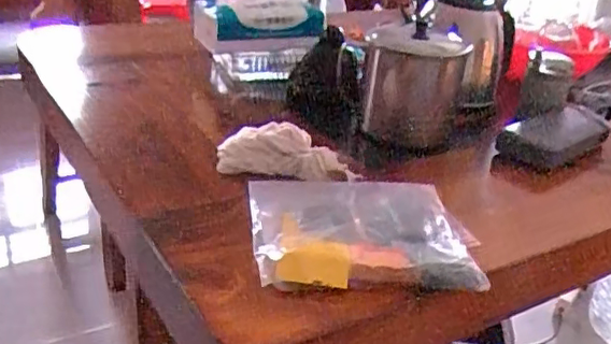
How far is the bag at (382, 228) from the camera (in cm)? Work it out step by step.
Edges: (251, 234), (472, 236)
Real size ≈ 18.5 cm
Size in pixels = √((472 − 251)² + (236 − 234)²) = 221 px
Focal length ≈ 630 px
Distance = focal length × real size / size in pixels = 630 × 18.5 / 221 = 52.7 cm
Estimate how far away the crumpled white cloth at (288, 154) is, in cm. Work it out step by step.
Edges: (215, 166), (361, 177)
Real size ≈ 14.4 cm
Size in pixels = √((361 − 215)² + (177 − 166)²) = 146 px
Distance = focal length × real size / size in pixels = 630 × 14.4 / 146 = 62.1 cm
